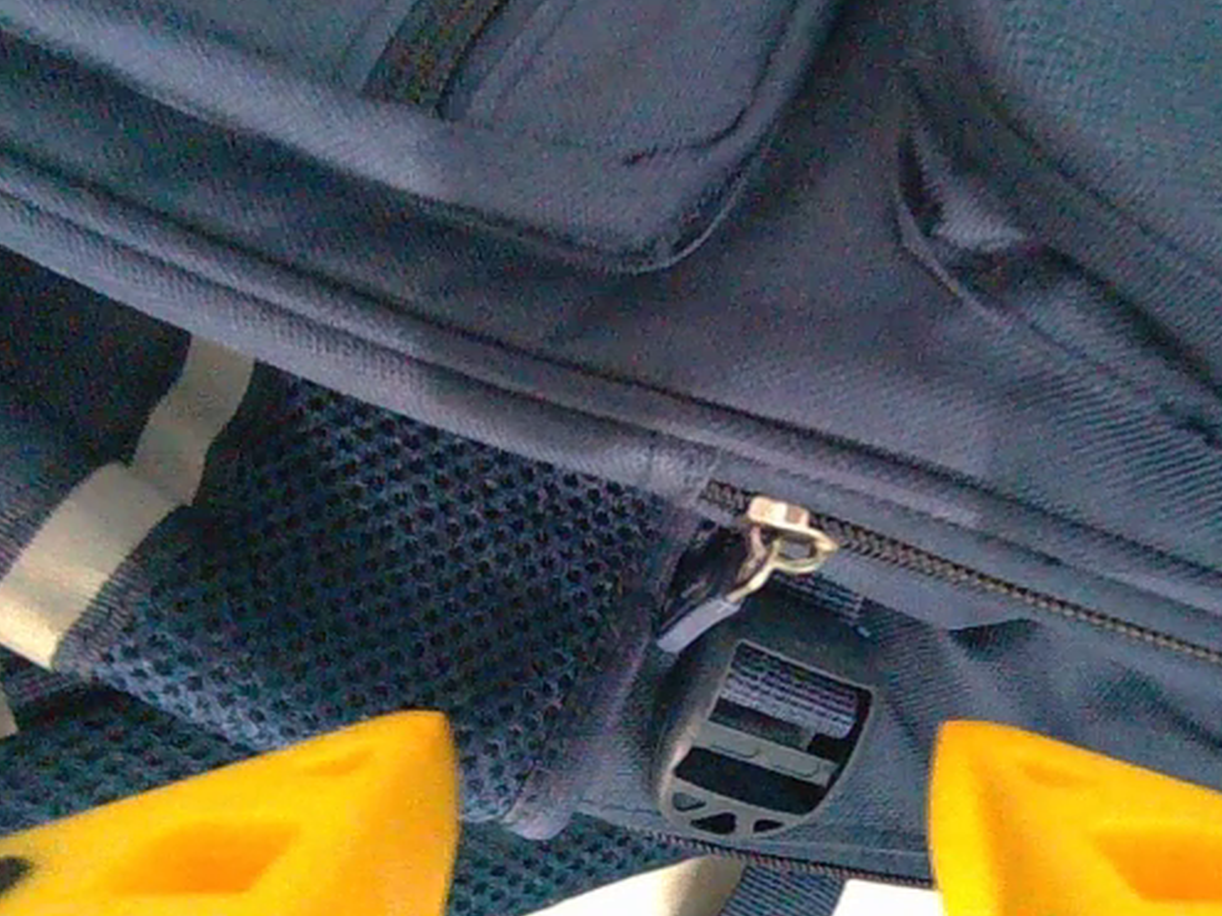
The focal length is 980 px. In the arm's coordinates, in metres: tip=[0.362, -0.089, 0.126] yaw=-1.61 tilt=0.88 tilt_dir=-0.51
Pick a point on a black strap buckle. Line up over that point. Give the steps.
Black strap buckle: pixel (768, 702)
Going straight down, the gripper lands at: (513, 749)
Gap right in the image ~ 0.038 m
Gap up in the image ~ 0.006 m
Image right, in the arm's axes = (cos(yaw), sin(yaw)) = (cos(-1.61), sin(-1.61)) = (-0.039, -0.999)
Image up, in the arm's axes = (-sin(yaw), cos(yaw)) = (0.999, -0.039)
Move = gap right * image right + gap up * image up = 0.038 * (-0.039, -0.999) + 0.006 * (0.999, -0.039) = (0.005, -0.038) m
New position = tip + move = (0.362, -0.089) + (0.005, -0.038) = (0.367, -0.127) m
Distance to move = sqrt(0.005**2 + (-0.038)**2) = 0.038 m
Lined up already (within 0.02 m)? 0.038 >= 0.02, so no
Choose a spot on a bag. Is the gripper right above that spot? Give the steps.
Bag: pixel (845, 455)
Going straight down, the gripper lands at: (513, 749)
Gap right in the image ~ 0.027 m
Gap up in the image ~ 0.036 m
Image right, in the arm's axes = (cos(yaw), sin(yaw)) = (cos(-1.61), sin(-1.61)) = (-0.039, -0.999)
Image up, in the arm's axes = (-sin(yaw), cos(yaw)) = (0.999, -0.039)
Move = gap right * image right + gap up * image up = 0.027 * (-0.039, -0.999) + 0.036 * (0.999, -0.039) = (0.035, -0.028) m
New position = tip + move = (0.362, -0.089) + (0.035, -0.028) = (0.397, -0.117) m
Distance to move = sqrt(0.035**2 + (-0.028)**2) = 0.045 m
Lined up (within 0.02 m)? 0.045 >= 0.02, so no
